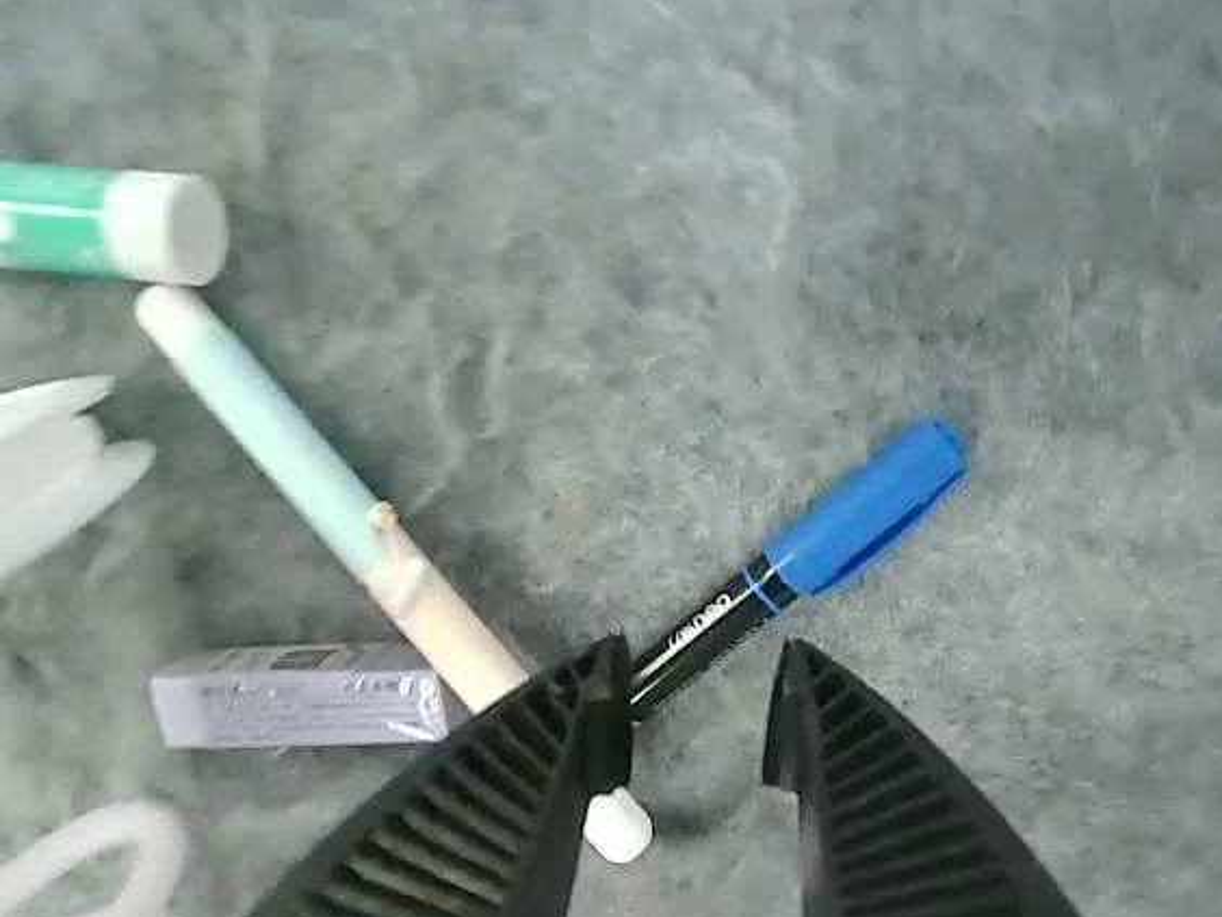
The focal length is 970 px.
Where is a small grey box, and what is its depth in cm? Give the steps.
Pixel: (293, 696)
Edge pixels: (152, 701), (447, 691)
Apparent span = √((447 - 152)² + (701 - 691)²) = 295 px
Real span ≈ 6.1 cm
Distance = focal length · real span / apparent span = 970 · 6.1 / 295 = 20.1 cm
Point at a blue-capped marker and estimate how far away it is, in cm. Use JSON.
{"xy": [856, 517], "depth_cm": 18.0}
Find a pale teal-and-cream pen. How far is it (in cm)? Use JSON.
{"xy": [284, 428], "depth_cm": 19.1}
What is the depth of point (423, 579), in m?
0.188
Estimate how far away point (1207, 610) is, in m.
0.185
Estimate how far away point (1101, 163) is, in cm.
17.7
